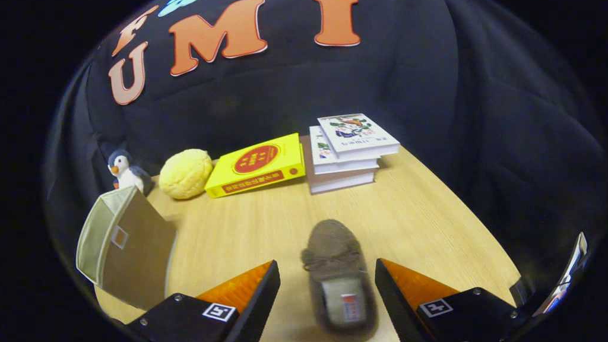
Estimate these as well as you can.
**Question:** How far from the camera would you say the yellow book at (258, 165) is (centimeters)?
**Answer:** 48.1

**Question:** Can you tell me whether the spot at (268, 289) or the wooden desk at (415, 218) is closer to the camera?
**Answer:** spot at (268, 289)

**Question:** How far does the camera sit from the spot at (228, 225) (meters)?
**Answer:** 0.393

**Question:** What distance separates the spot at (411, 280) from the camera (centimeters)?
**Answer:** 8.8

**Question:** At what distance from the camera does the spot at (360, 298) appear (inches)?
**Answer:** 6.8

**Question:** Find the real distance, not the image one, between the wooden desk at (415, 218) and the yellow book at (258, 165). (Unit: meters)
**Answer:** 0.389

